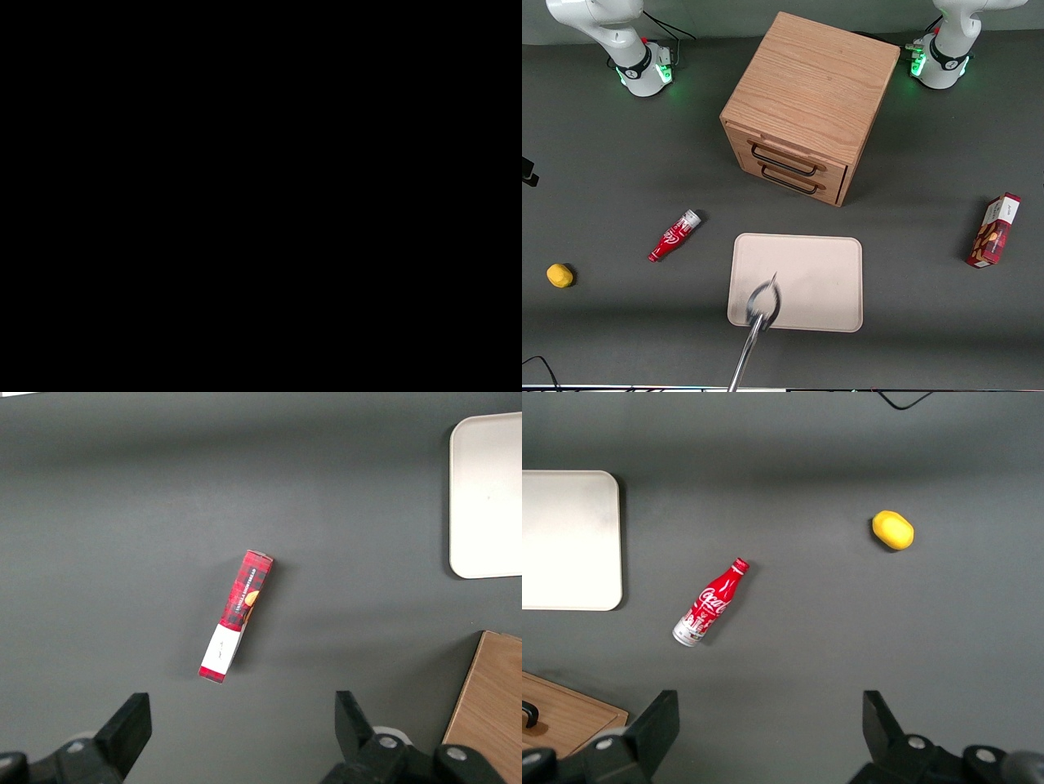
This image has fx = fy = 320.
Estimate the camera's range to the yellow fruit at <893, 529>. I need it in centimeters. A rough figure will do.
55 centimeters
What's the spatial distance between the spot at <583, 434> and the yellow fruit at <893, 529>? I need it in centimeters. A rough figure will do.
60 centimeters
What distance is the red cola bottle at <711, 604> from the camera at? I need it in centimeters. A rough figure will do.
56 centimeters
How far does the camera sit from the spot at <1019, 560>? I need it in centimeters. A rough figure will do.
59 centimeters
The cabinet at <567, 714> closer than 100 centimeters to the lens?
yes
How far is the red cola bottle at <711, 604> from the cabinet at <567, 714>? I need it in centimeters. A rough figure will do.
33 centimeters
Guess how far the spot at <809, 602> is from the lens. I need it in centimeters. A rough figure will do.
61 centimeters
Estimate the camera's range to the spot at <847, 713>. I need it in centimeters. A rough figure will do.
62 centimeters
